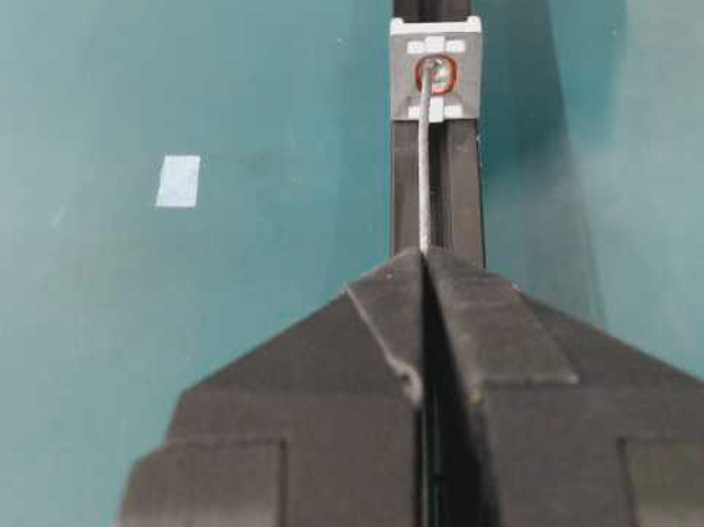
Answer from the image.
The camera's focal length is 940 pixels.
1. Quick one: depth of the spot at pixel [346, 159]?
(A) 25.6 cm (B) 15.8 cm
A
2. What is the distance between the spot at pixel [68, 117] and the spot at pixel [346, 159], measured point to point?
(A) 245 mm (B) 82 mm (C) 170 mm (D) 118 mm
B
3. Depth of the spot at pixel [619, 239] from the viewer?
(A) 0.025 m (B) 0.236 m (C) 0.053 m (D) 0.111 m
B
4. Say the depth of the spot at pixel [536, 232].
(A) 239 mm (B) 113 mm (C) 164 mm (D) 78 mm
A
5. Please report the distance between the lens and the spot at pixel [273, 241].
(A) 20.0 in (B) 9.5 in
B
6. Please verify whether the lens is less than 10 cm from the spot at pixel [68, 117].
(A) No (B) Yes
A
